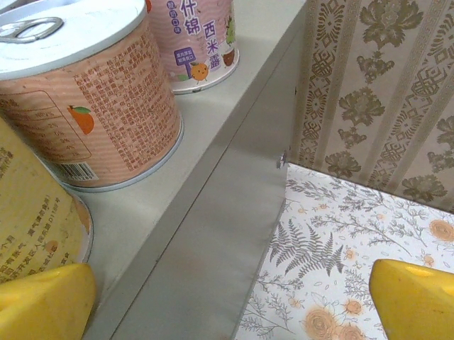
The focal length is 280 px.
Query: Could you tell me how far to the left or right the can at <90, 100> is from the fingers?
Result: Left 51 mm
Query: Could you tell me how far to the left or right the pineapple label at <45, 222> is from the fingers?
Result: Left 60 mm
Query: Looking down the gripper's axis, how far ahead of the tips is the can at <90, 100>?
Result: 31 mm
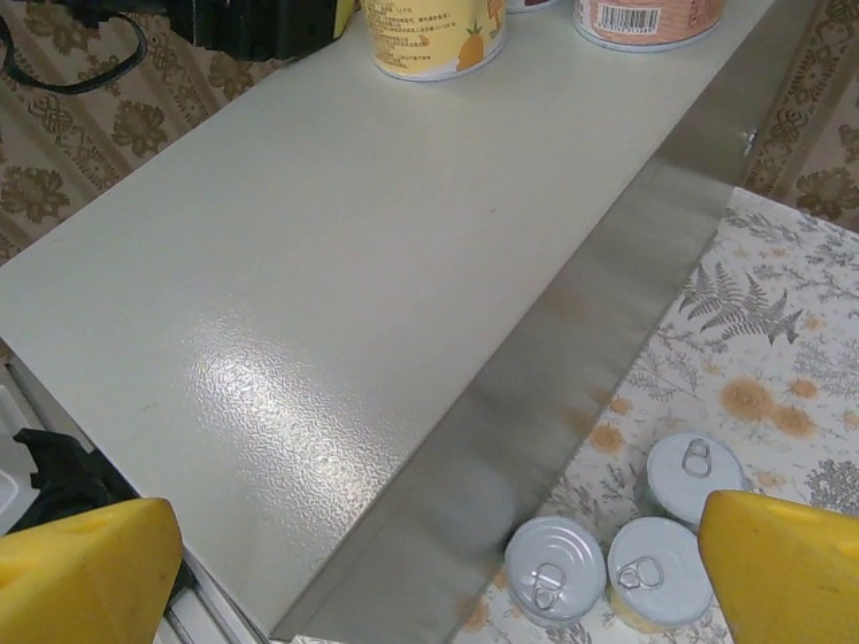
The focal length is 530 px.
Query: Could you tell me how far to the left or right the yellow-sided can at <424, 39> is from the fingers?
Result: Left 4 mm
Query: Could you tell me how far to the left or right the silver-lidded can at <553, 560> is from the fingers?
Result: Right 92 mm
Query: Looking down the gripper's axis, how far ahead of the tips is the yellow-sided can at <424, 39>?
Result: 213 mm
